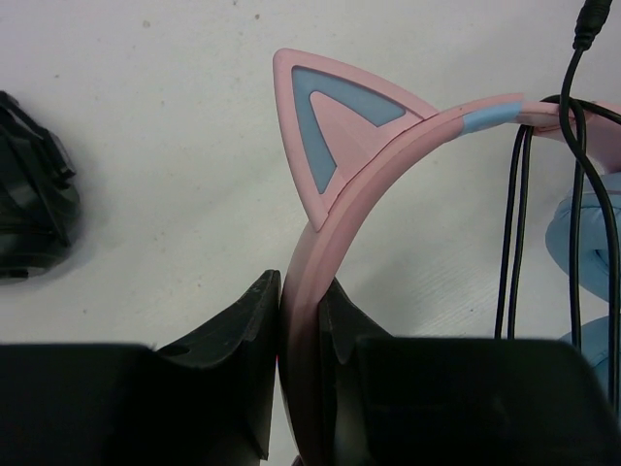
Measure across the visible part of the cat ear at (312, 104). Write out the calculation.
True size ≈ 3.9 cm
Endpoints: (274, 66), (368, 161)
Size in the image = sqrt((368 - 274)^2 + (161 - 66)^2) = 134 px
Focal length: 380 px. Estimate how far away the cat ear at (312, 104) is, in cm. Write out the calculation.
Depth = focal length * true size / size in the image = 380 * 3.9 / 134 = 11.1 cm
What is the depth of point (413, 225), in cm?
36.6
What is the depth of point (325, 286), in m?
0.113
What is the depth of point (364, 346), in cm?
3.4
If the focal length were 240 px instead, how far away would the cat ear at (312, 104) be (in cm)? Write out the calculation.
Depth = focal length * true size / size in the image = 240 * 3.9 / 134 = 7.0 cm
